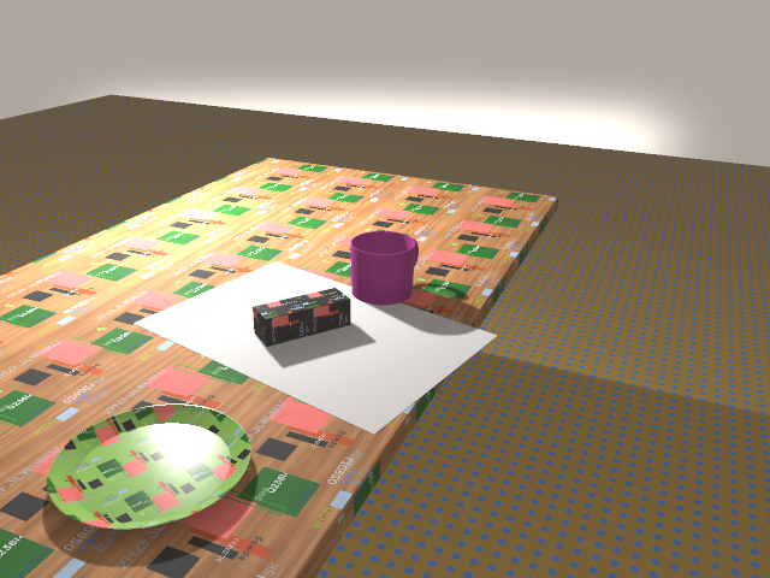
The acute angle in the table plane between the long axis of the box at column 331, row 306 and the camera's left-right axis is 31°.
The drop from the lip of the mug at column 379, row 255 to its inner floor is 7.1 centimeters.
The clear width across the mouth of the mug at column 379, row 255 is 8.9 centimeters.
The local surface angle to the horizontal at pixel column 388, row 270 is 89°.
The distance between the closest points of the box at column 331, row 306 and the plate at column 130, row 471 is 15.8 centimeters.
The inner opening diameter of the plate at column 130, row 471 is 18.2 centimeters.
